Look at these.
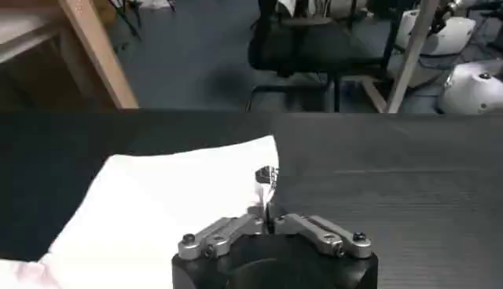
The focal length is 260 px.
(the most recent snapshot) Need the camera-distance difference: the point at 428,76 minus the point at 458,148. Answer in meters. 1.59
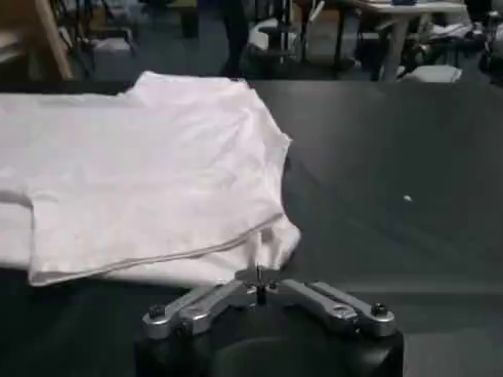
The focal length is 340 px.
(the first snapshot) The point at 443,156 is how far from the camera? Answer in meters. 0.26
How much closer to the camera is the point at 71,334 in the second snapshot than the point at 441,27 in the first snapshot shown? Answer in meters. 1.16
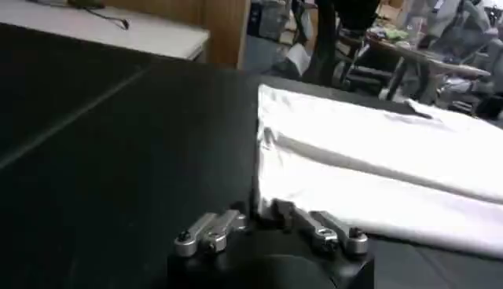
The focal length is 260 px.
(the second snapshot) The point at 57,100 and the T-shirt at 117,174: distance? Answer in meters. 0.28
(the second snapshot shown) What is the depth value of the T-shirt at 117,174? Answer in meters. 0.34
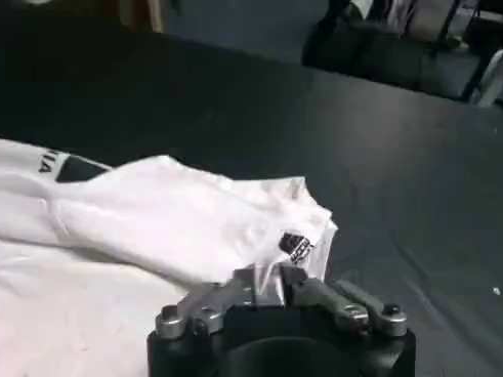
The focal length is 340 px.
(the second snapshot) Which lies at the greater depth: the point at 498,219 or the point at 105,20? point at 105,20
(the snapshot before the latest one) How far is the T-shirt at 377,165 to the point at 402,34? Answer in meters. 2.25
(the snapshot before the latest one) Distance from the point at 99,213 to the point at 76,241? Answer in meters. 0.03
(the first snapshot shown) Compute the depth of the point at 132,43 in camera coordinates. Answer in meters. 2.87
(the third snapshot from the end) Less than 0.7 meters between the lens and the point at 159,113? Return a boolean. True
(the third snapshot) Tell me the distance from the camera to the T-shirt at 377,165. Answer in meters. 0.33
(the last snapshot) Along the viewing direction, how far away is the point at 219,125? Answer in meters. 0.40
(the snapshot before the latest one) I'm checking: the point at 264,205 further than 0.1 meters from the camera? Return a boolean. True
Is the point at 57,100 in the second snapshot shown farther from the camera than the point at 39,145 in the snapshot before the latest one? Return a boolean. True
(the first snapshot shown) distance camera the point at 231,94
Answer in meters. 2.00
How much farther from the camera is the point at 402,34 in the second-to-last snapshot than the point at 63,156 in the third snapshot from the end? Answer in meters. 1.70
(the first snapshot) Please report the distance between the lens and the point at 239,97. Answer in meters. 1.96
